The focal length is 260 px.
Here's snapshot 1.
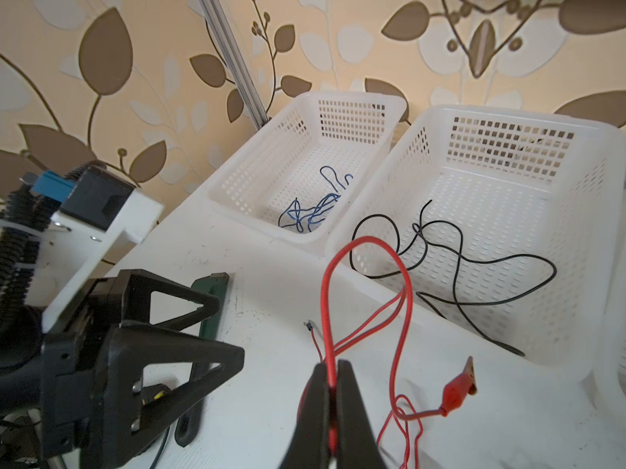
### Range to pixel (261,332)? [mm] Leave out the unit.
407

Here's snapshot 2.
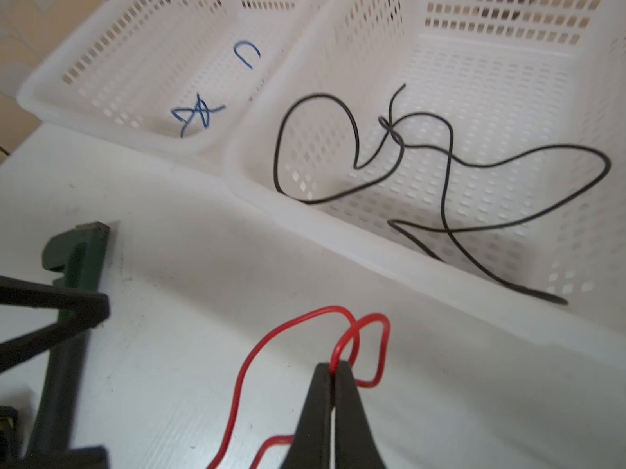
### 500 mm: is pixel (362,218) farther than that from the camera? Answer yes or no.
No

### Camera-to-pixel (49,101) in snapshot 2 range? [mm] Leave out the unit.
291

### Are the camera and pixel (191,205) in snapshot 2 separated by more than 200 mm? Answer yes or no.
Yes

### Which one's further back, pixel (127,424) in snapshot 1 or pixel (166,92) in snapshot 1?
pixel (166,92) in snapshot 1

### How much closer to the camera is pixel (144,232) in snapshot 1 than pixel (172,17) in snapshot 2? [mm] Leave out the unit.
191

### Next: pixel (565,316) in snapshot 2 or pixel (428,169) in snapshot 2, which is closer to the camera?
pixel (565,316) in snapshot 2

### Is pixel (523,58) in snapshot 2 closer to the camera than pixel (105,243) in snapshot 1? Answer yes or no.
No

